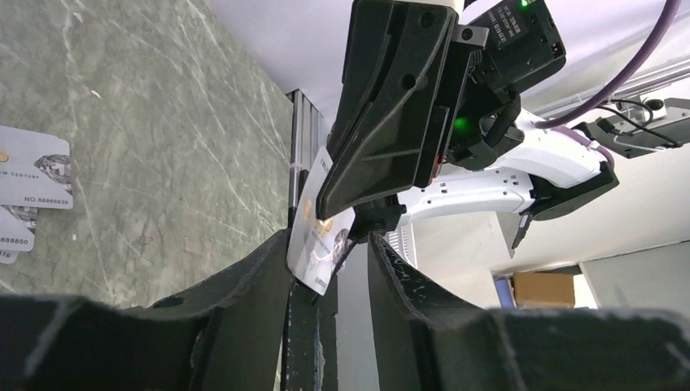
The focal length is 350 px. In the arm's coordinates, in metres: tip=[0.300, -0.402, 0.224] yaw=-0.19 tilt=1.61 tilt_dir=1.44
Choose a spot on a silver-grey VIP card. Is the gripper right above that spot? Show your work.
Silver-grey VIP card: pixel (34, 152)
Spot straight below the gripper: (65, 333)
Error right in the picture ≈ -0.079 m
Error up in the picture ≈ 0.095 m
Picture right, in the arm's axes = (cos(yaw), sin(yaw)) = (cos(-0.19), sin(-0.19)) = (0.982, -0.189)
Picture up, in the arm's axes = (-sin(yaw), cos(yaw)) = (0.189, 0.982)
Move = error right * picture right + error up * picture up = -0.079 * (0.982, -0.189) + 0.095 * (0.189, 0.982) = (-0.060, 0.108) m
Target = tip + move = (0.300, -0.402) + (-0.060, 0.108) = (0.240, -0.294) m
Distance to move = sqrt((-0.060)^2 + 0.108^2) = 0.124 m
Lined up (within 0.02 m)? 0.124 >= 0.02, so no
